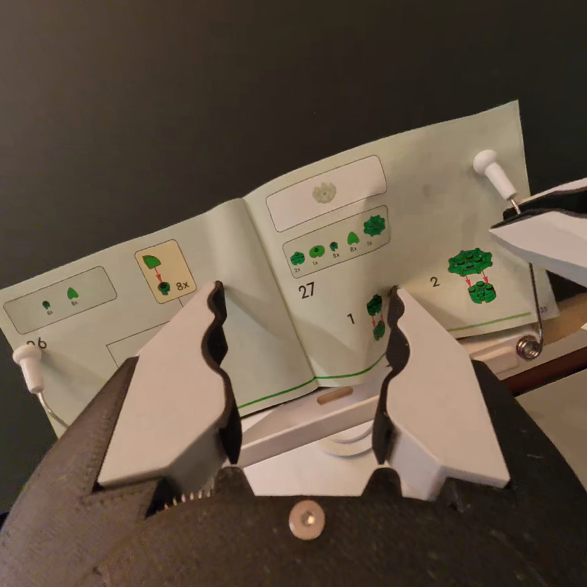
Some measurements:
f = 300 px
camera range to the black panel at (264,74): 13.9 centimeters
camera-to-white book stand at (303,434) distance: 13.9 centimeters
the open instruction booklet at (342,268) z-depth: 14.1 centimeters
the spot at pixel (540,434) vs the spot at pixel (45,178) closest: the spot at pixel (540,434)
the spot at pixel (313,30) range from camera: 13.7 centimeters
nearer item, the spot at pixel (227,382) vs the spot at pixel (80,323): the spot at pixel (227,382)
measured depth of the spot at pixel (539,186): 14.2 centimeters
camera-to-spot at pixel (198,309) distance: 11.4 centimeters
